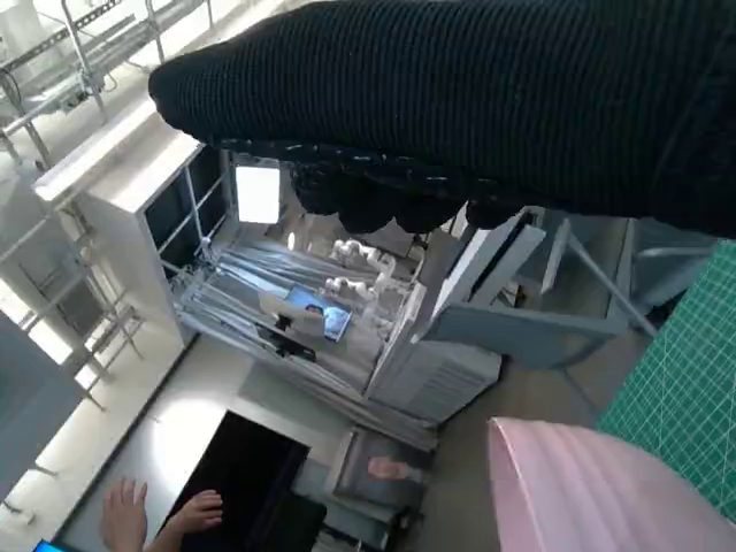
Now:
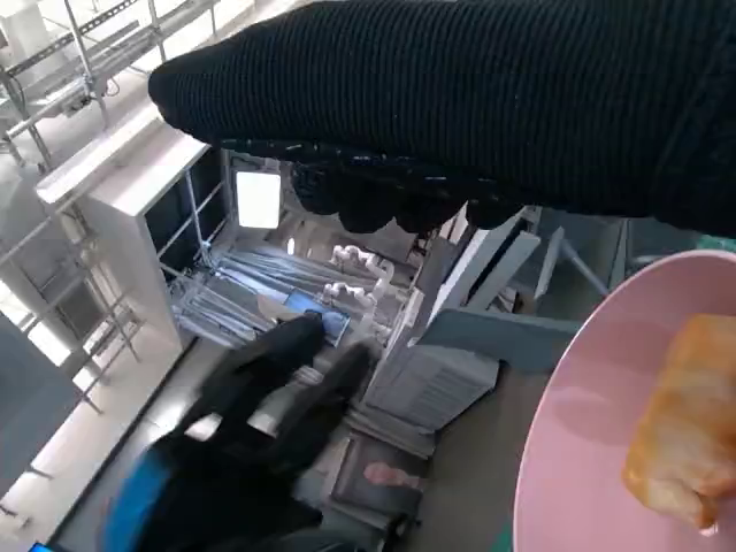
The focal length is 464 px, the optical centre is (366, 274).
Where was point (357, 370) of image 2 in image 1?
moved
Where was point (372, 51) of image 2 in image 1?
moved
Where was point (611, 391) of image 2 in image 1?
moved
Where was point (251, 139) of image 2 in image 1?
on the gripper
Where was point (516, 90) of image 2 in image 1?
on the gripper
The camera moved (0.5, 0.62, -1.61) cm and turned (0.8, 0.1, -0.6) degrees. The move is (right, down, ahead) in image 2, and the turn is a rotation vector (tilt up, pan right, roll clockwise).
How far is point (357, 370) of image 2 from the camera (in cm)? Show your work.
In image 1: it moved, so can't triangulate
Estimated depth ≈ 21.7 cm
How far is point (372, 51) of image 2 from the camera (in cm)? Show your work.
In image 1: it moved, so can't triangulate
Estimated depth ≈ 7.2 cm
